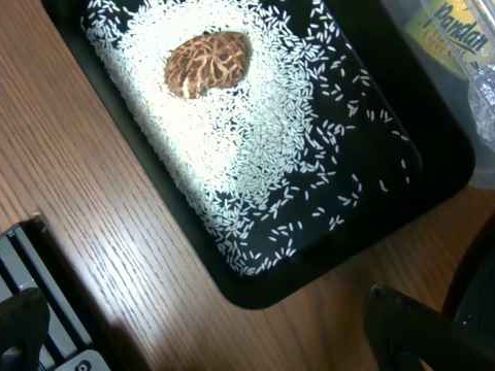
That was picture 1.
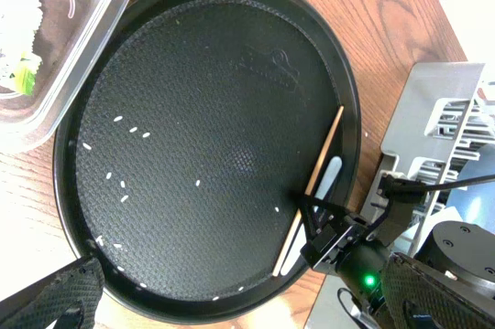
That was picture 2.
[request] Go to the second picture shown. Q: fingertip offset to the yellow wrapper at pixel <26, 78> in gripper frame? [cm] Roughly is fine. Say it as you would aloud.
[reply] left: thirteen centimetres, then up: four centimetres, then forward: twelve centimetres
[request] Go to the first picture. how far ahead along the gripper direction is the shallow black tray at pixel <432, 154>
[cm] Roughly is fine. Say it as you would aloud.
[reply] fifteen centimetres
